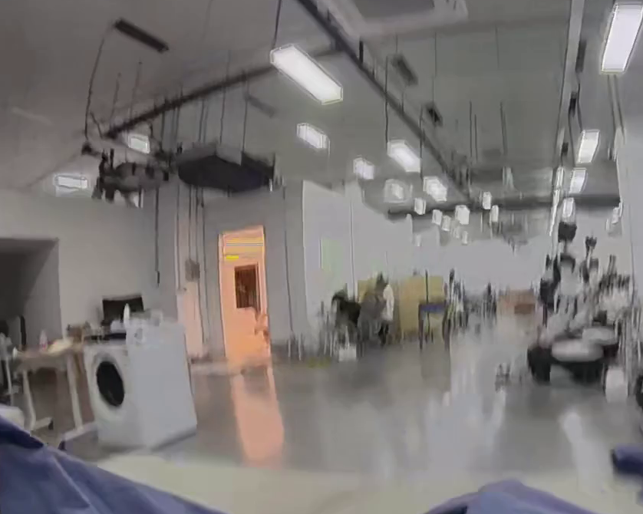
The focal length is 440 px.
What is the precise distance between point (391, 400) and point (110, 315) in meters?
5.729

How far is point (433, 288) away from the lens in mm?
7337

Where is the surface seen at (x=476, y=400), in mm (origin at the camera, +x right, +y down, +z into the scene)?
(1276, 1199, 3356)

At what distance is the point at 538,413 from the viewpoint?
105.78 inches

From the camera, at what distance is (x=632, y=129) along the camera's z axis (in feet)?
16.855

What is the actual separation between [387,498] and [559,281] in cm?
344.7

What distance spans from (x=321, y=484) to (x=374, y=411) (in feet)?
8.696

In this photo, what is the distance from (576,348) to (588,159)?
4871 millimetres

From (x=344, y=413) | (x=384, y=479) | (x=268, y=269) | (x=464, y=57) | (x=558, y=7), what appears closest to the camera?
(x=384, y=479)

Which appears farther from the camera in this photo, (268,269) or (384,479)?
(268,269)

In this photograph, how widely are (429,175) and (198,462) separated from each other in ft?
25.993

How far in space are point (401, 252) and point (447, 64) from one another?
3.648 meters

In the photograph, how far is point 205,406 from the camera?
4.265 metres

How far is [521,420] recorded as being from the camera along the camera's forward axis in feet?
8.629

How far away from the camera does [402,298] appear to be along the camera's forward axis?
7.503 metres

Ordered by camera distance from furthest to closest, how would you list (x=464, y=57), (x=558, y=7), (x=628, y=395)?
(x=464, y=57), (x=558, y=7), (x=628, y=395)

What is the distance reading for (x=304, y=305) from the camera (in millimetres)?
7814

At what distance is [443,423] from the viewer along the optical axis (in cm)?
284.3

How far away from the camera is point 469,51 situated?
6.808 m

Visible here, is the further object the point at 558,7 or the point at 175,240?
the point at 175,240

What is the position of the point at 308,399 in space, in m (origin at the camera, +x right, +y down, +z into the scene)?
(-0.165, 1.365, 4.176)

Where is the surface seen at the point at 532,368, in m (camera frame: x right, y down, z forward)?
(1.939, 1.024, 3.629)
